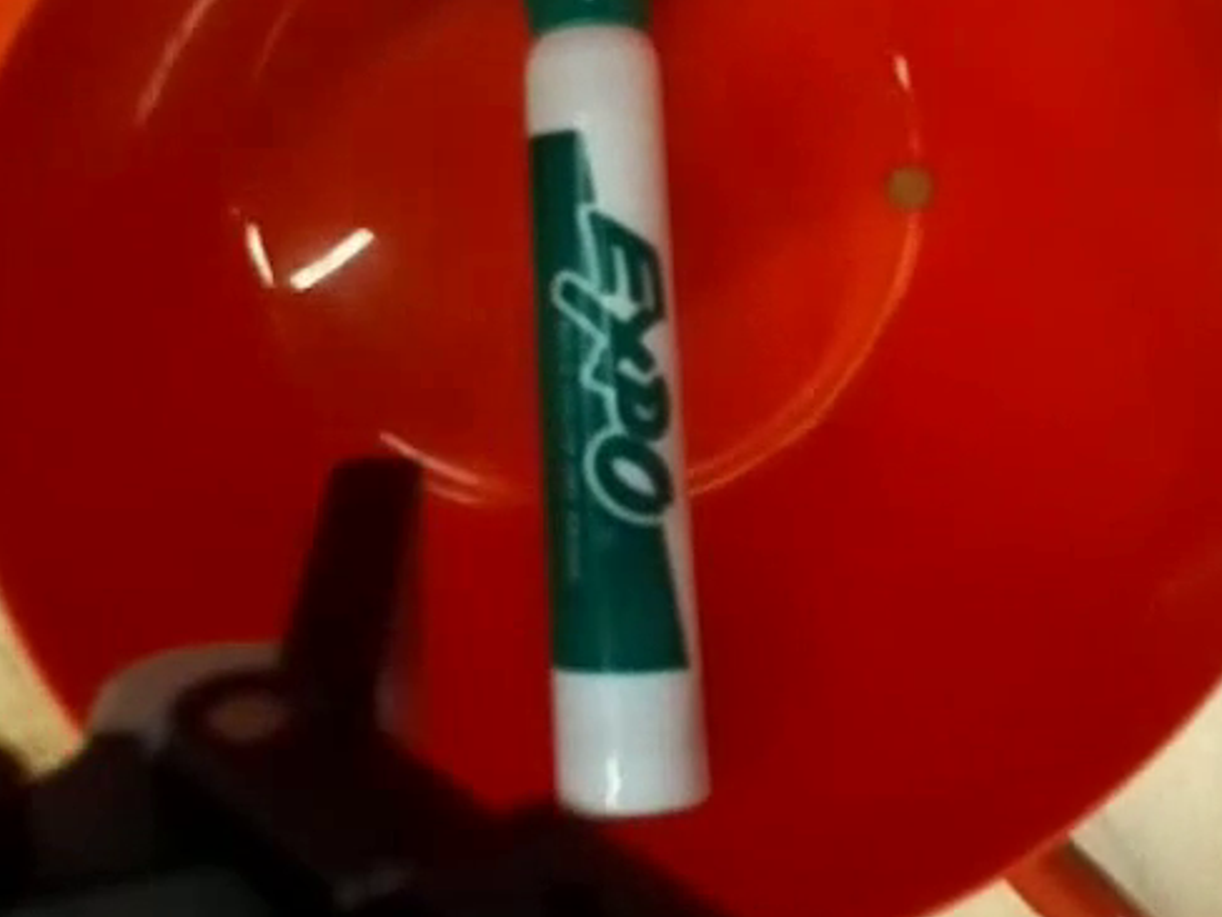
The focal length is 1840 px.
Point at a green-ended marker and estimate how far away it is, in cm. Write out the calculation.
Location: (599, 194)
Edge pixels: (540, 324), (670, 316)
Apparent size = sqrt((670 - 540)^2 + (324 - 316)^2) = 130 px
Actual size: about 1.6 cm
Distance from the camera = focal length * actual size / apparent size = 1840 * 1.6 / 130 = 22.6 cm
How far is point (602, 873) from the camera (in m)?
0.092
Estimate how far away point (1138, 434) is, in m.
0.214
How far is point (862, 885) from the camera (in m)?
0.197
